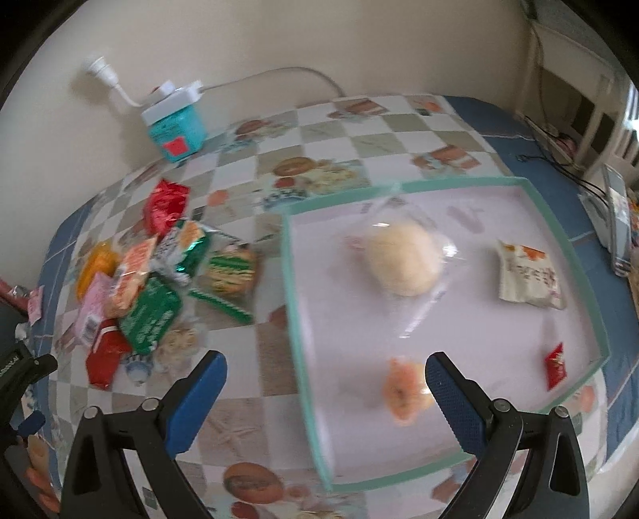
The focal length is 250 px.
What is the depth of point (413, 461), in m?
0.135
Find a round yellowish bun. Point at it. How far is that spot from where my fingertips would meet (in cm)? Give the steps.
Where the fingertips would meet: at (325, 348), depth ≈ 12.9 cm
Round yellowish bun: at (404, 258), depth ≈ 16.4 cm
Forward = object depth - fingertip depth = 16.4 - 12.9 = 3.5 cm
Right of the fingertips ≈ 5.5 cm
Down from the fingertips ≈ -5.2 cm
Straight-line distance = √(forward² + right² + down²) = √(3.5² + 5.5² + (-5.2)²) = 8.3 cm
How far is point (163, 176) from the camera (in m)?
0.338
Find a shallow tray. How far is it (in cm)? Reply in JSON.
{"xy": [498, 343], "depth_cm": 16.1}
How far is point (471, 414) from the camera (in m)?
0.063
